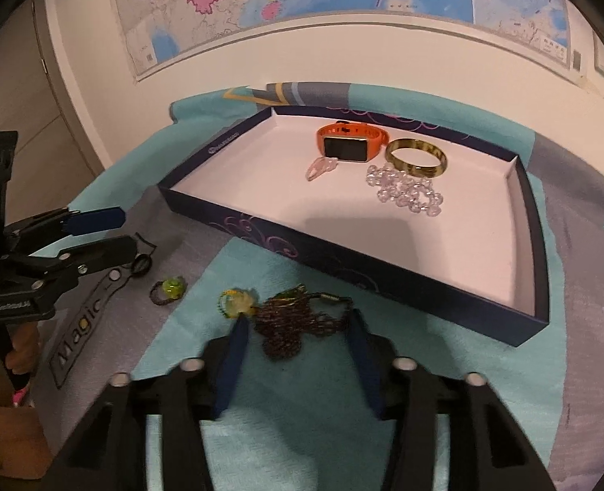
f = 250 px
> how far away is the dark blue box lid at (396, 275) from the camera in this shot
The dark blue box lid at (396, 275) sits about 0.112 meters away.
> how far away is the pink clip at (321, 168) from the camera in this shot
The pink clip at (321, 168) sits about 0.214 meters away.
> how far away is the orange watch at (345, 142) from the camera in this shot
The orange watch at (345, 142) sits about 0.208 meters away.
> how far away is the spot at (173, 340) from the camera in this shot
The spot at (173, 340) sits about 0.130 meters away.
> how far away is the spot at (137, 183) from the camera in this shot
The spot at (137, 183) sits about 0.283 meters away.
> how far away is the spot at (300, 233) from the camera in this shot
The spot at (300, 233) sits about 0.130 meters away.
